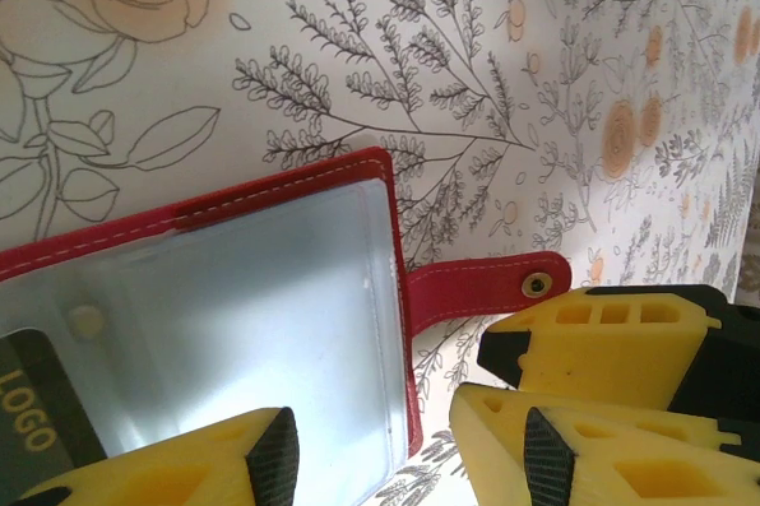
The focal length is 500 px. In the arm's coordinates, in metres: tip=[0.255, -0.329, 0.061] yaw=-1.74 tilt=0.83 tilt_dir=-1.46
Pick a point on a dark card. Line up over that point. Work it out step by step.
Dark card: at (22, 413)
Going straight down, the gripper lands at: (293, 365)
Gap right in the image ≈ -0.051 m
Gap up in the image ≈ 0.010 m (as if seen from straight overhead; perspective puts the point's pixel below the landing spot)
Image right, in the arm's axes = (cos(yaw), sin(yaw)) = (cos(-1.74), sin(-1.74)) = (-0.168, -0.986)
Image up, in the arm's axes = (-sin(yaw), cos(yaw)) = (0.986, -0.168)
Move = gap right × image right + gap up × image up = -0.051 × (-0.168, -0.986) + 0.010 × (0.986, -0.168) = (0.018, 0.049) m
Target = tip + move = (0.255, -0.329) + (0.018, 0.049) = (0.273, -0.280) m
Length of the move = √(0.018² + 0.049²) = 0.052 m
Lined up before the move (within 0.02 m)? 0.052 ≥ 0.02, so no
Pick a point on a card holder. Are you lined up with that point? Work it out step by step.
Card holder: at (246, 312)
Going straight down, the gripper lands at: (293, 365)
Gap right in the image ≈ -0.010 m
Gap up in the image ≈ 0.017 m
Image right, in the arm's axes = (cos(yaw), sin(yaw)) = (cos(-1.74), sin(-1.74)) = (-0.168, -0.986)
Image up, in the arm's axes = (-sin(yaw), cos(yaw)) = (0.986, -0.168)
Move = gap right × image right + gap up × image up = -0.010 × (-0.168, -0.986) + 0.017 × (0.986, -0.168) = (0.018, 0.007) m
Target = tip + move = (0.255, -0.329) + (0.018, 0.007) = (0.273, -0.322) m
Length of the move = √(0.018² + 0.007²) = 0.019 m
Lined up (within 0.02 m)? 0.019 < 0.02, so yes
